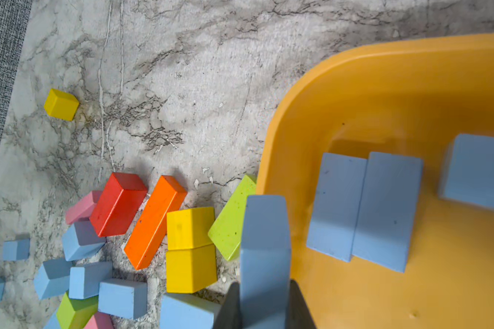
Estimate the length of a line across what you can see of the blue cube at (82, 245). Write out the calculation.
Physical size ≈ 3.9 cm
Edges: (68, 229), (91, 255)
Size in the image = √((91 − 68)² + (255 − 229)²) = 35 px
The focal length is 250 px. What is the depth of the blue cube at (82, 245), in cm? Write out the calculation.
Distance from the camera = focal length × physical size ÷ size in the image = 250 × 3.9 ÷ 35 = 27.9 cm
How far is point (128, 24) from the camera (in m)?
0.350
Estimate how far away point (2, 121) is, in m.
0.593
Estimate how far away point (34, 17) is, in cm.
54.4
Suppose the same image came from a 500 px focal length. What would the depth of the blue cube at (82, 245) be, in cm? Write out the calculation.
Distance from the camera = focal length × physical size ÷ size in the image = 500 × 3.9 ÷ 35 = 55.7 cm
